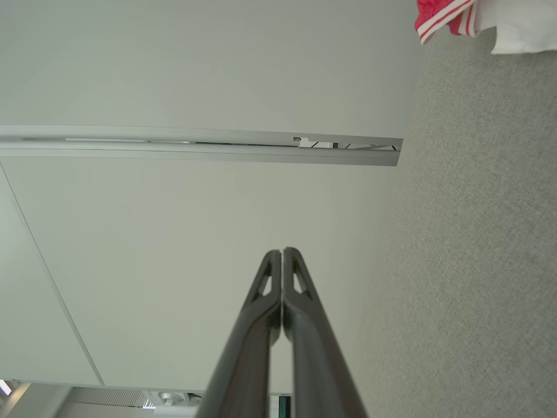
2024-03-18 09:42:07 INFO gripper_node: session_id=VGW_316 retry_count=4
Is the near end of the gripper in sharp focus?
No, the part of the gripper nearest the camera looks blurred.
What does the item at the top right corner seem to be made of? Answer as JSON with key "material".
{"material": "fabric"}
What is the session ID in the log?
The session ID is VGW_316.
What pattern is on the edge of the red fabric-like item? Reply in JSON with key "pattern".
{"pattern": "white stripes"}
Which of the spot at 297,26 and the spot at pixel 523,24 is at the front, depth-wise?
the spot at pixel 523,24
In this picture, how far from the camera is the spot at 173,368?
about 98.9 cm
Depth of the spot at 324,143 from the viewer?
about 69.0 cm
